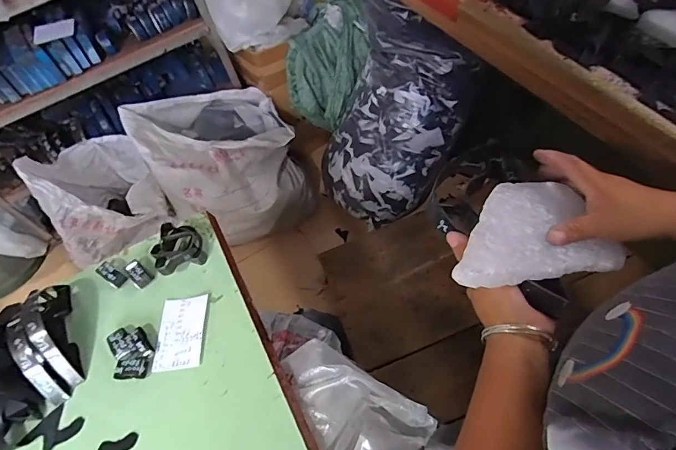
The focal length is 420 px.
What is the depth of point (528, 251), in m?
0.419
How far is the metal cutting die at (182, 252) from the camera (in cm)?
95.6
